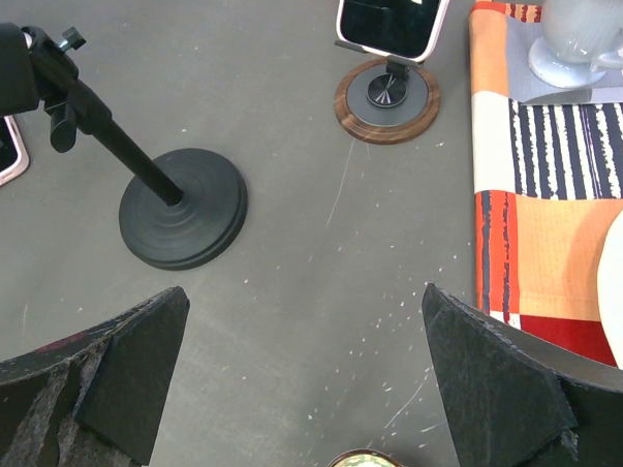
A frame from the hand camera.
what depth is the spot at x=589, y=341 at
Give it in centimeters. Looks like 26.1 cm.
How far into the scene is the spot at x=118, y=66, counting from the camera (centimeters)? Its depth is about 44.0 cm.
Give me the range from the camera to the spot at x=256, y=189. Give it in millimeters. That's 353 mm.
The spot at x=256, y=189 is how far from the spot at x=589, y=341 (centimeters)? They're about 27.1 cm apart.
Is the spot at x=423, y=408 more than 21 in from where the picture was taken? no
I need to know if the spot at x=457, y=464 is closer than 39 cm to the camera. yes
